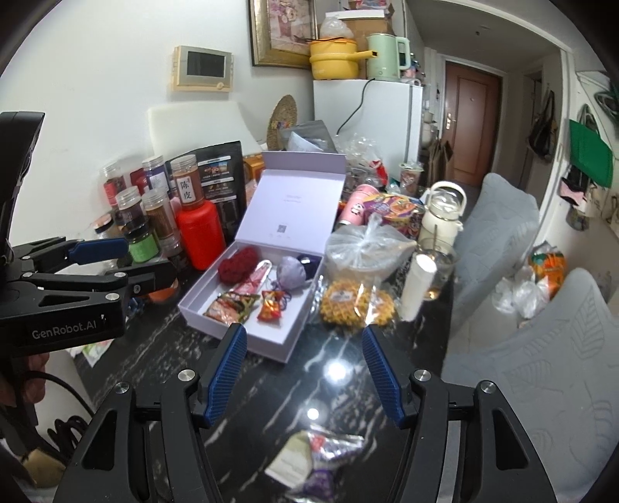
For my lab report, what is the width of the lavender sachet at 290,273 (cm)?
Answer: Approximately 5.8 centimetres.
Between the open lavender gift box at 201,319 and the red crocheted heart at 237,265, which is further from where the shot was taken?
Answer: The red crocheted heart.
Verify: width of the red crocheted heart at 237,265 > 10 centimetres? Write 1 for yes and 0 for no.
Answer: 0
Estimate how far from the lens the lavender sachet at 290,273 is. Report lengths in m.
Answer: Approximately 0.460 metres.
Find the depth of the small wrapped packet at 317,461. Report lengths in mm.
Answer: Approximately 206 millimetres.
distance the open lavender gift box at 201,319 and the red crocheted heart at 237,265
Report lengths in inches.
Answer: Approximately 5.6 inches.
